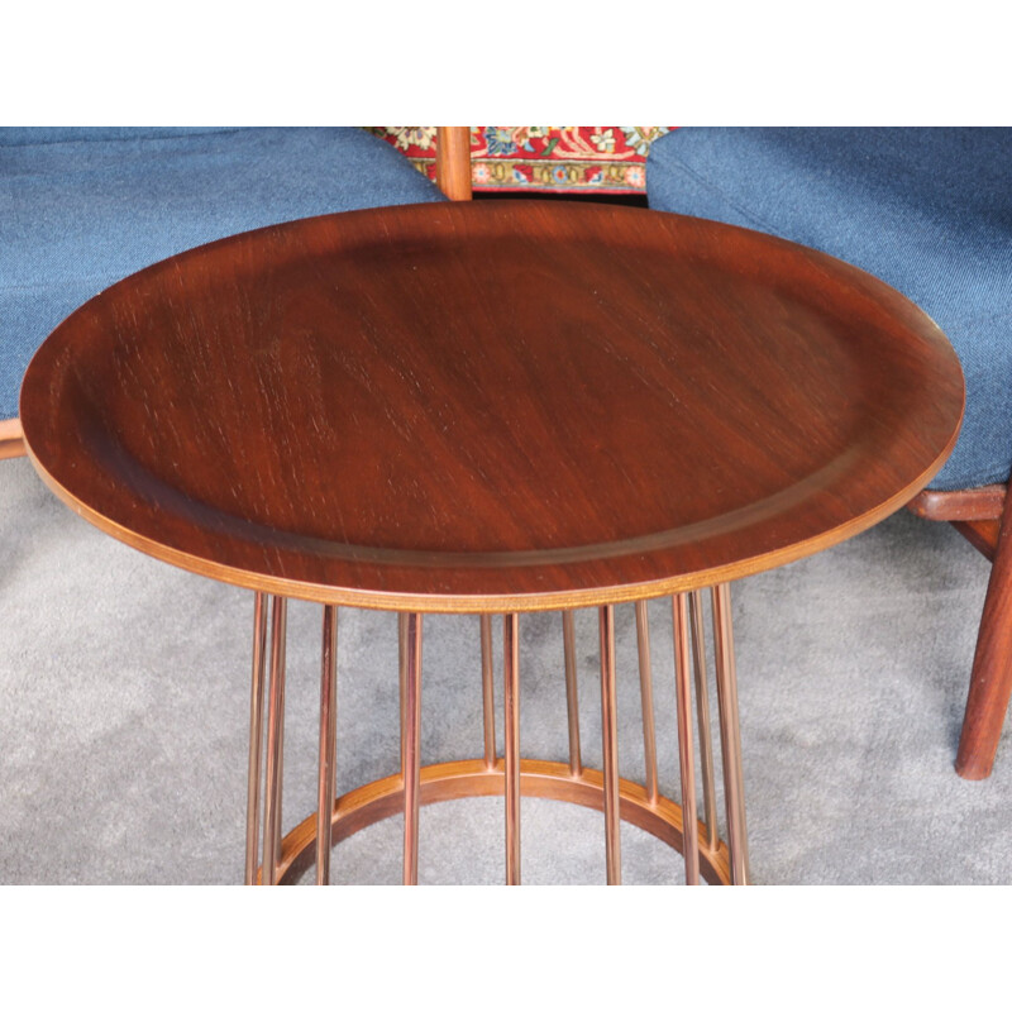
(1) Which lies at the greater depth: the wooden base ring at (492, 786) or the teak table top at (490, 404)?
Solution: wooden base ring
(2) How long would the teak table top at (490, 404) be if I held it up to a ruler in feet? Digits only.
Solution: 1.8
